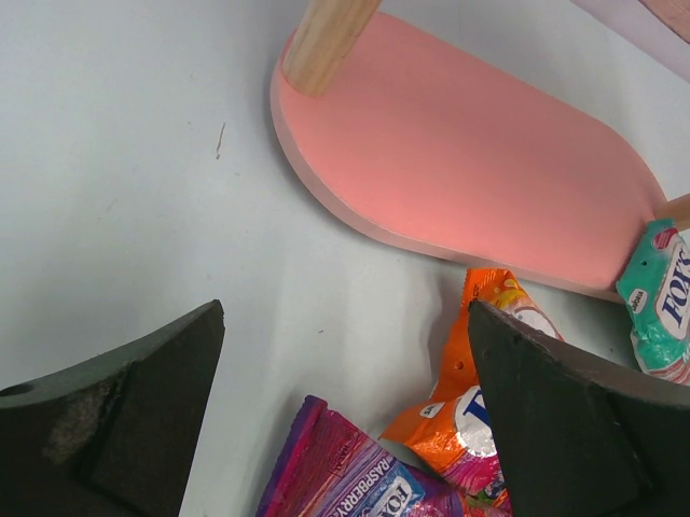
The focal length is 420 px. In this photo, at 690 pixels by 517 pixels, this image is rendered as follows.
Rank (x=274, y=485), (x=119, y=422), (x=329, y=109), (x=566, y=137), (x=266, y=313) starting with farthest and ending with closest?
(x=566, y=137)
(x=329, y=109)
(x=266, y=313)
(x=274, y=485)
(x=119, y=422)

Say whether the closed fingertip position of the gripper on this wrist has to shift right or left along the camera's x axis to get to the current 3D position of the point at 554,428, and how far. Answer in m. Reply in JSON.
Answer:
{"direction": "right", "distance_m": 0.045}

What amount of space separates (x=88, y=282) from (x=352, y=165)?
0.476 feet

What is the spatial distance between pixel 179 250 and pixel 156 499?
0.133 meters

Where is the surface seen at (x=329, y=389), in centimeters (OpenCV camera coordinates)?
(-1.0, 6.7, 22.1)

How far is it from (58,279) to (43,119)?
0.082 m

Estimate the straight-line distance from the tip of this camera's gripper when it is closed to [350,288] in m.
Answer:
0.098

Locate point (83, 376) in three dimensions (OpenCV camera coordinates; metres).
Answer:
(-0.053, 0.023, 0.083)

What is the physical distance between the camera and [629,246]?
0.350 meters

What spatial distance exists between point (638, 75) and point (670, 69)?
0.112 meters

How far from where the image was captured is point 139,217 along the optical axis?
206 mm

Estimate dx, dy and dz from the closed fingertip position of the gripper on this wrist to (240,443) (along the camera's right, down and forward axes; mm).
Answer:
(-48, 66, 44)

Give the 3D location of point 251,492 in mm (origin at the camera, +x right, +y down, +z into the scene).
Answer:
(-44, 104, 189)

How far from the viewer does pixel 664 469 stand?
60 millimetres

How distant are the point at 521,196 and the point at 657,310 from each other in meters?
0.128

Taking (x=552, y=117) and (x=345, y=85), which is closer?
(x=345, y=85)

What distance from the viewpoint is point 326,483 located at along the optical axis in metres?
0.182

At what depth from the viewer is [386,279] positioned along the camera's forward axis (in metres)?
0.261

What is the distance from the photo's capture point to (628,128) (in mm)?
480

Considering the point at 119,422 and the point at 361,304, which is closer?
the point at 119,422

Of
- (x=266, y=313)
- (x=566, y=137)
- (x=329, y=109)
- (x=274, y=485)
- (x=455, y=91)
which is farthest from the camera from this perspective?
(x=566, y=137)

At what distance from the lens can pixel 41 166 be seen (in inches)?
7.62

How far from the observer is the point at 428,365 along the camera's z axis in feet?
0.832

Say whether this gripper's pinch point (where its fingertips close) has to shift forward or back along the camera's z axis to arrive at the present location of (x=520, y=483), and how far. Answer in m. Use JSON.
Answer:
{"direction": "back", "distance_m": 0.043}

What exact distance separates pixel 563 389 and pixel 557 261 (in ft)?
0.794

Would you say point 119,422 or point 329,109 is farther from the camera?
point 329,109

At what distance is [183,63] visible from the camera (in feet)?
0.807
